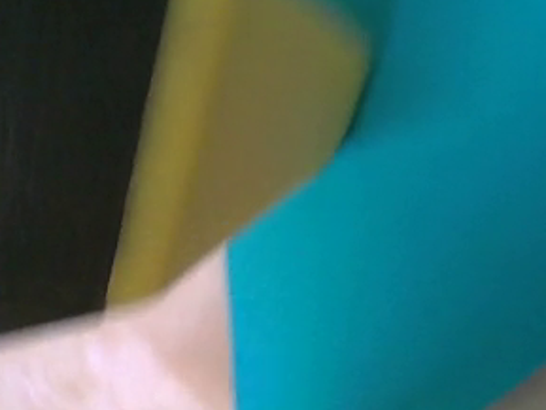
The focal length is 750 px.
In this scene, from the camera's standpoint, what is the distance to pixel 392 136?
3.65 inches

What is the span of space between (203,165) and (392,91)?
0.034 meters

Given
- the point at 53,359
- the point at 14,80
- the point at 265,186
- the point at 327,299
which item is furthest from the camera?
the point at 53,359

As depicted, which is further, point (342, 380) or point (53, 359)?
point (53, 359)

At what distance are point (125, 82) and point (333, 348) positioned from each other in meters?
0.057

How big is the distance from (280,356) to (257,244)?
1.7cm

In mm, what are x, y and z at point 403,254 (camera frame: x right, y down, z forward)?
(16, 6, 95)

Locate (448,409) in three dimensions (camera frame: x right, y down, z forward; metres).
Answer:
(0.022, 0.026, 0.094)

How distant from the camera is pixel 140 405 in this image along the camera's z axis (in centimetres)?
13.2

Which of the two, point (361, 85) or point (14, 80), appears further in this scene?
point (361, 85)

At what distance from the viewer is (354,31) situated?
0.306ft

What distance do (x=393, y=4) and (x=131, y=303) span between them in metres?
0.046

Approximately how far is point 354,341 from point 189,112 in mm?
50

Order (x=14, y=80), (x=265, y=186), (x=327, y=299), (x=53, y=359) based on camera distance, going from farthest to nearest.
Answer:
1. (x=53, y=359)
2. (x=327, y=299)
3. (x=265, y=186)
4. (x=14, y=80)

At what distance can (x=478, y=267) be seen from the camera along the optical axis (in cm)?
8.9

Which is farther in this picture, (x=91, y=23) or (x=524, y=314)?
(x=524, y=314)

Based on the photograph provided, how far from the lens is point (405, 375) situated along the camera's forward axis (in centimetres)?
9.7

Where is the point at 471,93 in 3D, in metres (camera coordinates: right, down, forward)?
(0.021, -0.012, 0.086)

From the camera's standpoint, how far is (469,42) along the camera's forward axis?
3.37 inches

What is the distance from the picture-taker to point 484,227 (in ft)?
0.288

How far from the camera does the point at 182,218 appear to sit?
0.068 meters

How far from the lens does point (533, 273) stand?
0.085 metres
